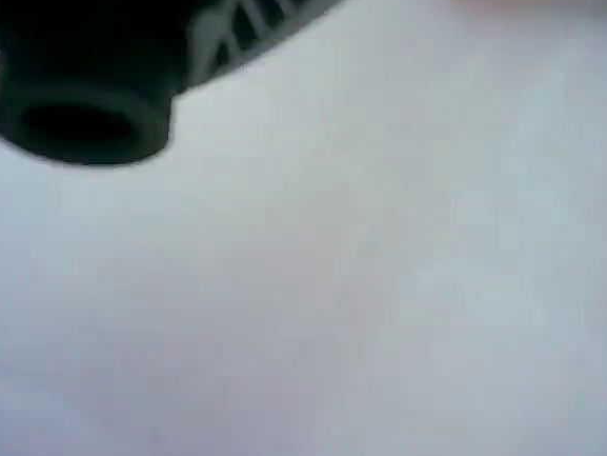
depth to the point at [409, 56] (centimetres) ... 22.8
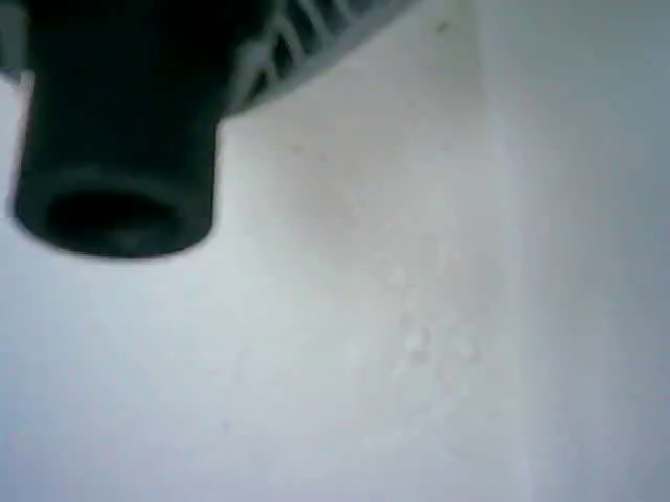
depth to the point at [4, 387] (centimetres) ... 15.8
